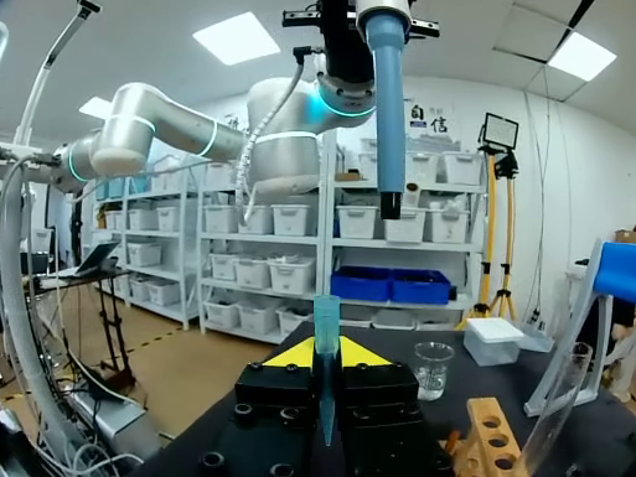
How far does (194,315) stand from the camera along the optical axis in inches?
94.12

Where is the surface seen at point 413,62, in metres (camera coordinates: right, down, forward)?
(0.872, -1.663, 1.931)

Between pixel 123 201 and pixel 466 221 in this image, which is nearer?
pixel 466 221

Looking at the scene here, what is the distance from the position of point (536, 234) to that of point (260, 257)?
8.233ft

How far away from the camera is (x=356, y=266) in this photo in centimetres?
232.3

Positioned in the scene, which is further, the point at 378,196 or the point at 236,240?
the point at 236,240

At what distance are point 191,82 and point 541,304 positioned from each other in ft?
14.368

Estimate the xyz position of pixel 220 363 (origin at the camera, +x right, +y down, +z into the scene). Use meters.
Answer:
(-0.753, 0.942, 1.726)

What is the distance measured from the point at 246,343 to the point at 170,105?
6.896 feet

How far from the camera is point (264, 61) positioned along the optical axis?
2090 mm

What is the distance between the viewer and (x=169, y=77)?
2.143 metres

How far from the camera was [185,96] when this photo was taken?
2.625 metres

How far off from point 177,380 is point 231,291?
1126mm

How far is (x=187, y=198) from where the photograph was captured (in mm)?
2556

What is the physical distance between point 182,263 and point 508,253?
110.17 inches

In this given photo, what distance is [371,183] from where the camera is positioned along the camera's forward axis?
1.774m

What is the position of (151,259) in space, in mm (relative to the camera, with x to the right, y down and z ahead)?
(-2019, 241, 2711)

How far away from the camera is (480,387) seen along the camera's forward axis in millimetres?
336

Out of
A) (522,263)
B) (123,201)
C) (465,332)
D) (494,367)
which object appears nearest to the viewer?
(494,367)

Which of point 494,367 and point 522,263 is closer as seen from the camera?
point 494,367

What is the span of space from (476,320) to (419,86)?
2.452 m

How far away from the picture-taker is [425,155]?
5.579ft

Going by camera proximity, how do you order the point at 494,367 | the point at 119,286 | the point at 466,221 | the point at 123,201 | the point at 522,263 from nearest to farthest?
the point at 494,367
the point at 466,221
the point at 522,263
the point at 123,201
the point at 119,286
